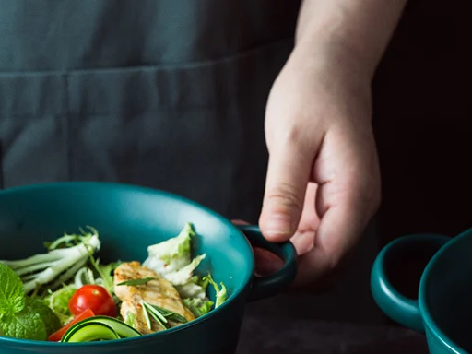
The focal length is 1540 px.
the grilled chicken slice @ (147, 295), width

I'd put it at 32 mm.

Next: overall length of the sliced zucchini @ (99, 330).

Maybe 40 mm.

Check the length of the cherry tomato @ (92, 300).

Maybe 27 mm.

